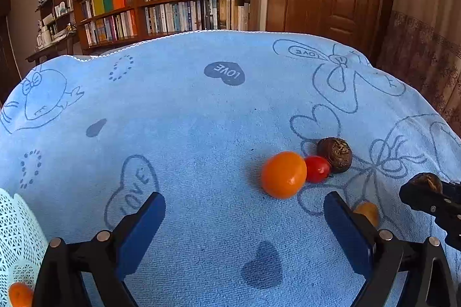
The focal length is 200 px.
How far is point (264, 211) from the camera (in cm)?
15.8
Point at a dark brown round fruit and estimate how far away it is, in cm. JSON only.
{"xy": [335, 149], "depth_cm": 18.2}
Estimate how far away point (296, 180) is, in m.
0.153
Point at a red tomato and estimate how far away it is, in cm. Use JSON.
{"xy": [319, 168], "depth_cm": 16.6}
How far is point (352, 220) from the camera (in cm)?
8.0
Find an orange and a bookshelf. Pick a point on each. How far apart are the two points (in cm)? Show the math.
Orange: pixel (283, 174), depth ≈ 15.3 cm
Bookshelf: pixel (138, 5), depth ≈ 101.4 cm
Difference across the image ≈ 123.1 cm
Depth difference = 101.4 - 15.3 = 86.1 cm
Straight-line distance = √(difference across the image² + depth difference²) = √(123.1² + 86.1²) = 150.2 cm
